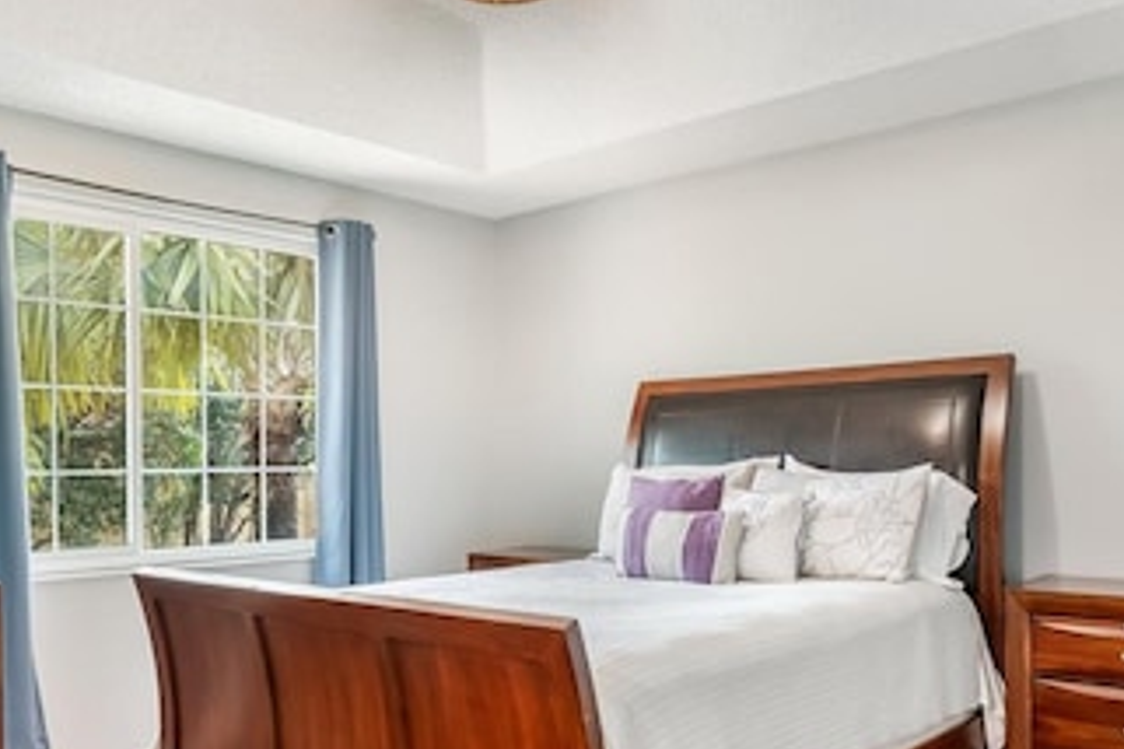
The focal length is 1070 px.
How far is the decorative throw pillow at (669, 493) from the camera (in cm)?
380.3
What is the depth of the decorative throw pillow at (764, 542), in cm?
354.9
